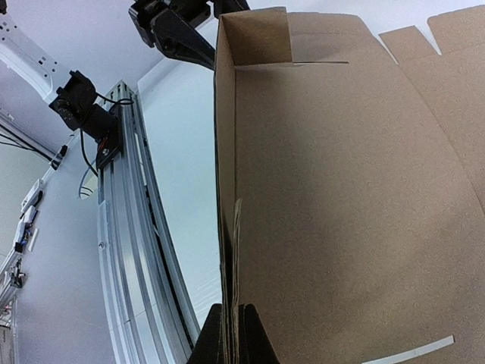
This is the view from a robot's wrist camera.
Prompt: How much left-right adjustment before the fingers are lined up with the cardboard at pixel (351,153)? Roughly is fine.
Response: 0.09 meters to the right

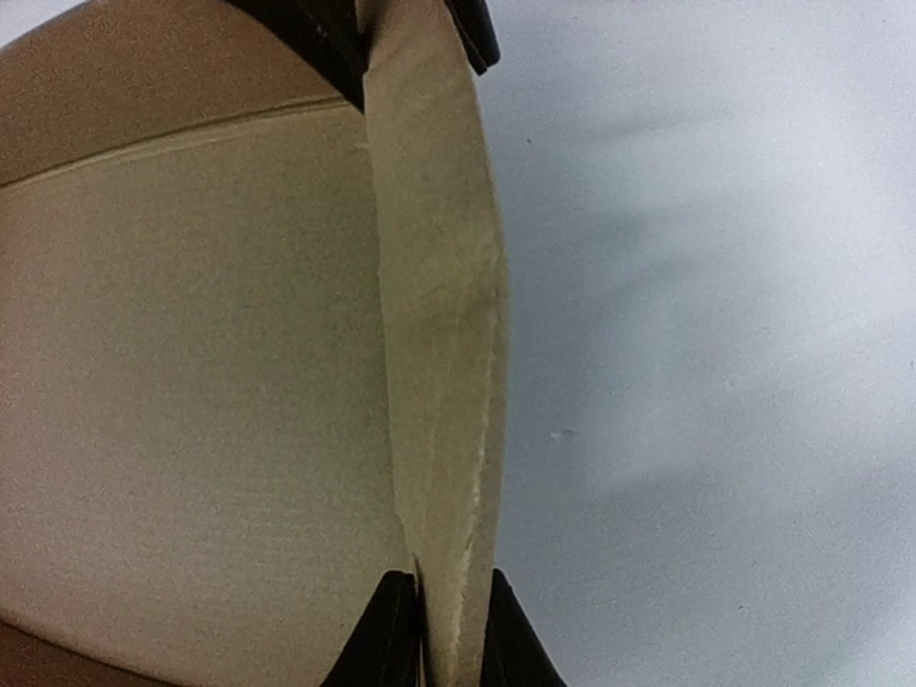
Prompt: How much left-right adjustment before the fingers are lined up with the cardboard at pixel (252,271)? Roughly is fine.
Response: 0.05 meters to the left

